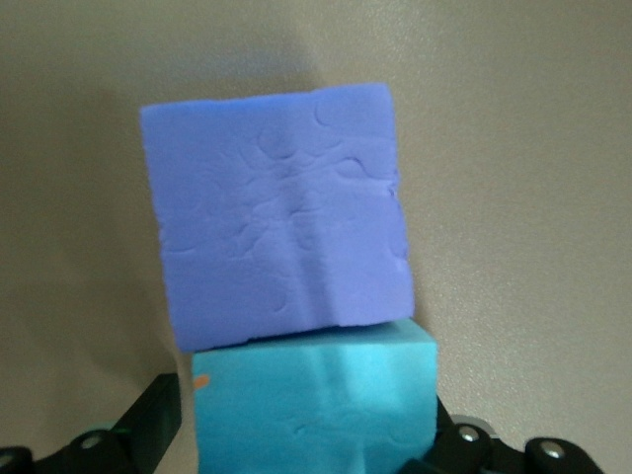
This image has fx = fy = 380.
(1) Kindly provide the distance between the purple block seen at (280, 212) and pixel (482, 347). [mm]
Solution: approx. 112 mm
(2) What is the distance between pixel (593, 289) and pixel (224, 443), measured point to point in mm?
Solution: approx. 149 mm
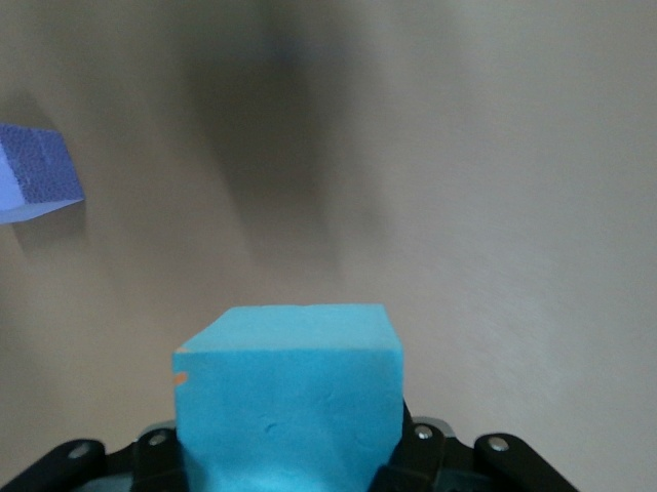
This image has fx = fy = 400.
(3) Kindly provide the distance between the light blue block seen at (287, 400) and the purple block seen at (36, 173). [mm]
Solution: approx. 296 mm
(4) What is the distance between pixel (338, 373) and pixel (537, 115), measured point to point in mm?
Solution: approx. 242 mm
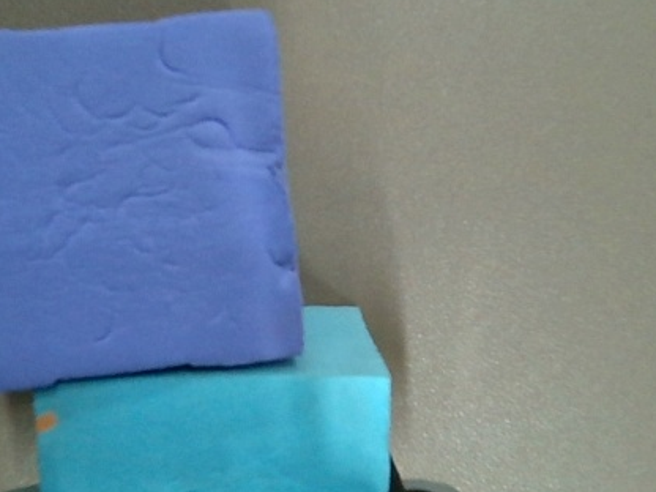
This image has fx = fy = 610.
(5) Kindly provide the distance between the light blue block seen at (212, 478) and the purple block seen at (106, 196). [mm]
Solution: approx. 49 mm
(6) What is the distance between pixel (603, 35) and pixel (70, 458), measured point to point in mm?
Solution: approx. 157 mm
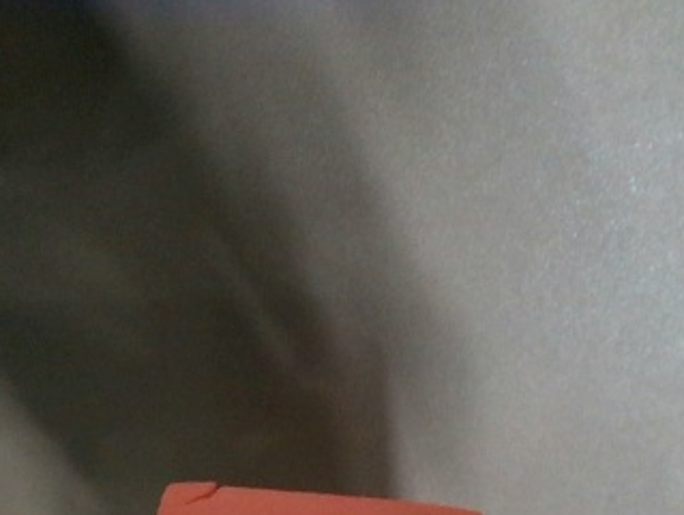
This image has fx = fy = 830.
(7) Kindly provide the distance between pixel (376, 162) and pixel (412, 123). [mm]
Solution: approx. 11 mm
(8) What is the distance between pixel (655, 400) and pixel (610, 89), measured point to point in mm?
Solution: approx. 71 mm
